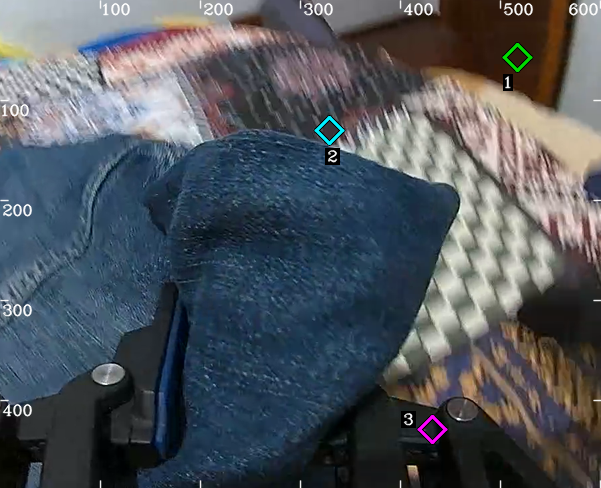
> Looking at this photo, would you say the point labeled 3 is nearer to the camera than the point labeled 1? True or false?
true
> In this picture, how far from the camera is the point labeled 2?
approximately 0.362 m
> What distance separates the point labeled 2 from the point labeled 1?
approximately 1.737 m
